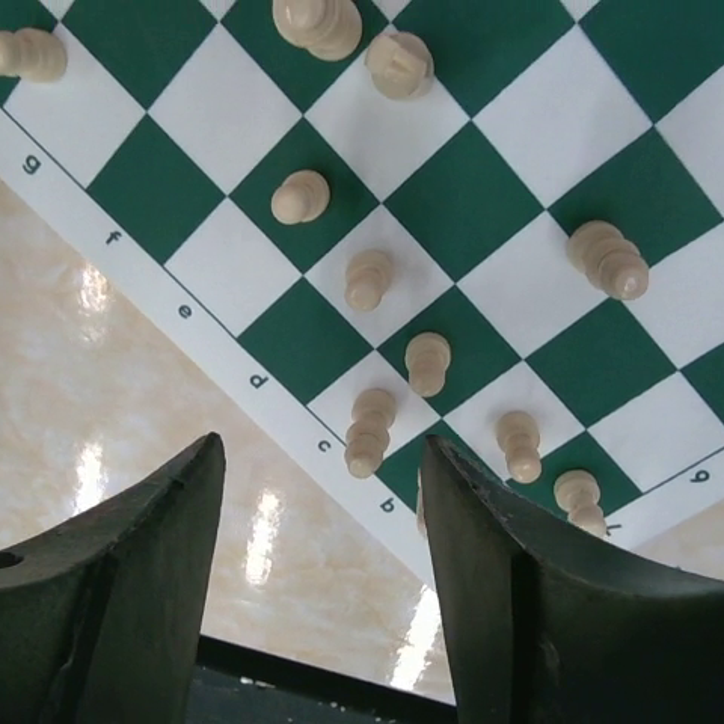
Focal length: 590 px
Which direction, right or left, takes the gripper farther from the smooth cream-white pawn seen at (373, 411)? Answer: Left.
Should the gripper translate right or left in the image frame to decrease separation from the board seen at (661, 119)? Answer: Right.
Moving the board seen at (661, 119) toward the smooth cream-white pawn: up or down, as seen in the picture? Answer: Down.
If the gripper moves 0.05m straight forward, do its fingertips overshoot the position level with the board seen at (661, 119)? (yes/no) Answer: No.
